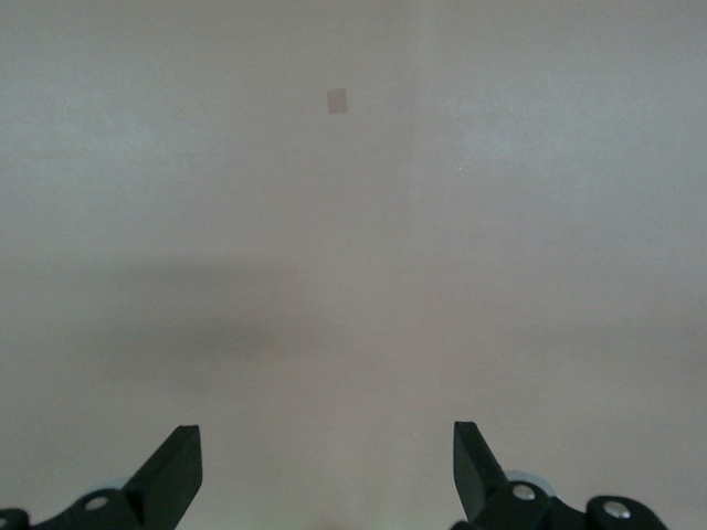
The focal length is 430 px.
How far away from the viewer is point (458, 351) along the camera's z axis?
1.955 ft

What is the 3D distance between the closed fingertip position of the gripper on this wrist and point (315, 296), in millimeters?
421

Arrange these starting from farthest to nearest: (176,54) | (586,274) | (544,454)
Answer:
(544,454), (586,274), (176,54)

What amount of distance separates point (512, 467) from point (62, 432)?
0.67 meters

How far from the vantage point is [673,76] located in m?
0.53

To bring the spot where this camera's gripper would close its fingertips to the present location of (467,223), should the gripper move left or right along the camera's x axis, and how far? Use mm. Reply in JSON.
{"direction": "right", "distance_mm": 156}

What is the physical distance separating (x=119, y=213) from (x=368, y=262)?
334 millimetres

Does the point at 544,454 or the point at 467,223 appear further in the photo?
the point at 544,454

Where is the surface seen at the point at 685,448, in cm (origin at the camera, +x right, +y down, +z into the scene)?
(48.2, 26.3, 62.3)

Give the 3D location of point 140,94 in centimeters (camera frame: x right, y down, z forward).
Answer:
(-27.1, -22.0, 53.2)

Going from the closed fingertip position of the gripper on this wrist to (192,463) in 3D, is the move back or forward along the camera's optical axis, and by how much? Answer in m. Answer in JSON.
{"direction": "back", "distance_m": 0.019}

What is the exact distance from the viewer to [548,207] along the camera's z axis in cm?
55.6

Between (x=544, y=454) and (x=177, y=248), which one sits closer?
(x=177, y=248)

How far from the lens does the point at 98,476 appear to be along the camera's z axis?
636 mm

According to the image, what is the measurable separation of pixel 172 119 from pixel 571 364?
0.63 meters

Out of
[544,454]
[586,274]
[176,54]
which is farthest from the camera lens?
[544,454]

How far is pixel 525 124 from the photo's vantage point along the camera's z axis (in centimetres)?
53.6

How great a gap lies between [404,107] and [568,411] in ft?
1.58

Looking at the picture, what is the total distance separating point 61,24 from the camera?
1.694 feet

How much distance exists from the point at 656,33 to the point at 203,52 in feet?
1.81

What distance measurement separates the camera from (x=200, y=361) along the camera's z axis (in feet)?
1.97

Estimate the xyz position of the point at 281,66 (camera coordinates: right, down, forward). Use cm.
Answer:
(-9.3, -25.0, 52.4)

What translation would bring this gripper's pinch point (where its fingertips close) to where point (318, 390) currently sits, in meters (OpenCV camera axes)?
(-0.044, 0.109, 0.444)

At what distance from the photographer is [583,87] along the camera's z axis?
527mm

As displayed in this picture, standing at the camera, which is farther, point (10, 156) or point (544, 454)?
point (544, 454)

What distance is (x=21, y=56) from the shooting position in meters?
0.52

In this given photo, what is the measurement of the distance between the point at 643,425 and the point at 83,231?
0.83 metres
